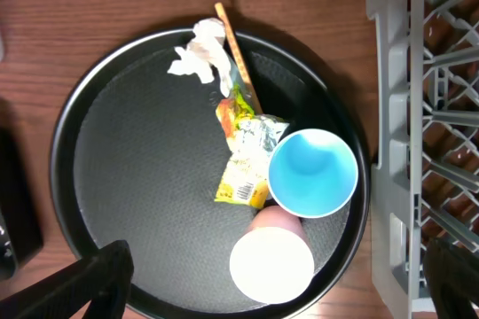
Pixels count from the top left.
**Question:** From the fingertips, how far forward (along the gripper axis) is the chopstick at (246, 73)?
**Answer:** 22.5 centimeters.

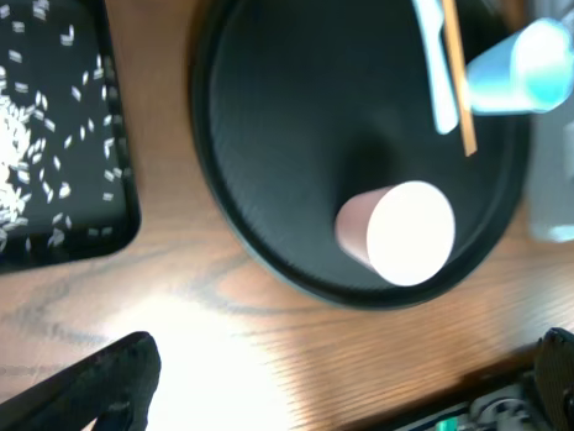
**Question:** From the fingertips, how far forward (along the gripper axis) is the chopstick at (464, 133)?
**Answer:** 34.6 centimeters.

